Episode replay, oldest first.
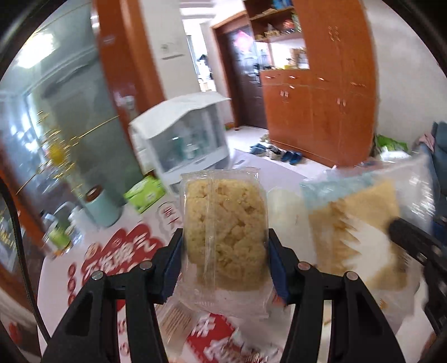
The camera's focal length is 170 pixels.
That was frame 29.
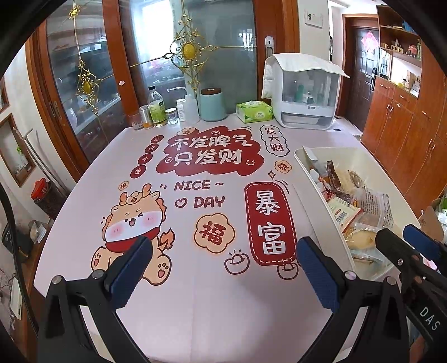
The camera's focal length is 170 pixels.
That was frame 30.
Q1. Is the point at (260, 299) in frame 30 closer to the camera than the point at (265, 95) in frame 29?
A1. yes

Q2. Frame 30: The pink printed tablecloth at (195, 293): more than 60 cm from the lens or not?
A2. no

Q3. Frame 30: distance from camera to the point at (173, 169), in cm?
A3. 48.5 cm

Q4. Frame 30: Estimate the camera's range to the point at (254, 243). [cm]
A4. 31.0 cm

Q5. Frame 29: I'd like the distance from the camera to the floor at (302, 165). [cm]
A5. 181.2 cm

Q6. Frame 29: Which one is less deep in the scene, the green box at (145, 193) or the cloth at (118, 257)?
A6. the cloth

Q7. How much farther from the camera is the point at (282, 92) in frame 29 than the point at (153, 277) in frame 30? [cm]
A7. 138.8 cm

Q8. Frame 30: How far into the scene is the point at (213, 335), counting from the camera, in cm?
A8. 19.7 cm

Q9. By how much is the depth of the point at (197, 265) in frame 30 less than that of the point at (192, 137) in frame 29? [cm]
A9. 21.8 cm

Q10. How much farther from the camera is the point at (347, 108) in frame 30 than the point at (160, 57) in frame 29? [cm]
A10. 190.9 cm

